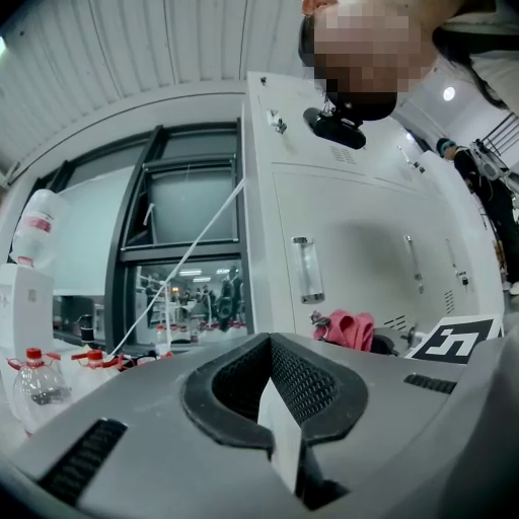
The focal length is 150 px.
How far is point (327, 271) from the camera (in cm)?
23.7
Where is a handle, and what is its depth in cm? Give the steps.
Pixel: (312, 292)
Endpoints: (303, 237), (313, 302)
Size in pixels = sqrt((313 - 303)**2 + (302 - 237)**2) = 66 px
Real size ~ 10.5 cm
Depth = focal length * real size / size in pixels = 150 * 10.5 / 66 = 23.9 cm
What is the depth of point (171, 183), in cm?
120.3
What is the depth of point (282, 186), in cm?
27.4
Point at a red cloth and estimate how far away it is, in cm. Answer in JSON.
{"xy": [348, 330], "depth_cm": 16.0}
